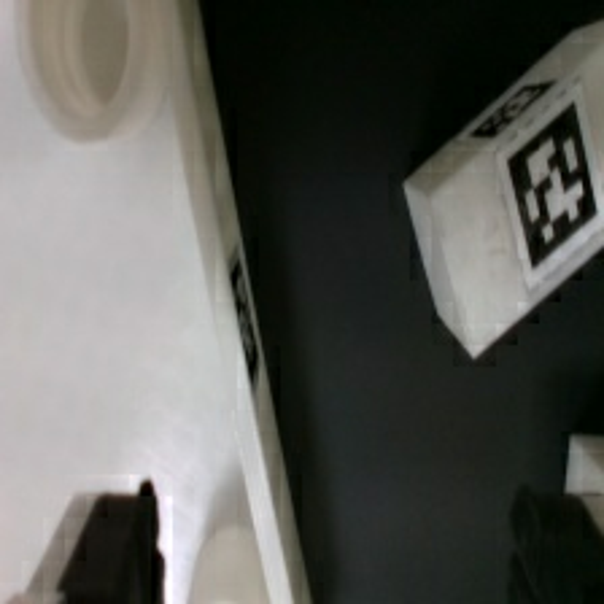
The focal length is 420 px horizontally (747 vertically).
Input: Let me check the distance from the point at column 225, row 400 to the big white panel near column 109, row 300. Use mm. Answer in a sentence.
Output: It comes to 43 mm.
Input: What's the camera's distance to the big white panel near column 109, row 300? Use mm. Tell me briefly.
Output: Somewhere near 144 mm.
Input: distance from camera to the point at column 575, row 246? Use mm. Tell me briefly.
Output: About 119 mm.
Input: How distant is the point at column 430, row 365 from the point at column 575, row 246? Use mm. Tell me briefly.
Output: Roughly 51 mm.
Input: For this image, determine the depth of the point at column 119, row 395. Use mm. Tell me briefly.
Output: Roughly 148 mm.
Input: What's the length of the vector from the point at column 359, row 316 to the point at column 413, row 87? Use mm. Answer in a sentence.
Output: It's about 47 mm.
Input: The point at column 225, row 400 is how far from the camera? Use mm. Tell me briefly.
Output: Roughly 150 mm.
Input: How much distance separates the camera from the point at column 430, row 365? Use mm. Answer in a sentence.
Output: It's roughly 154 mm from the lens.
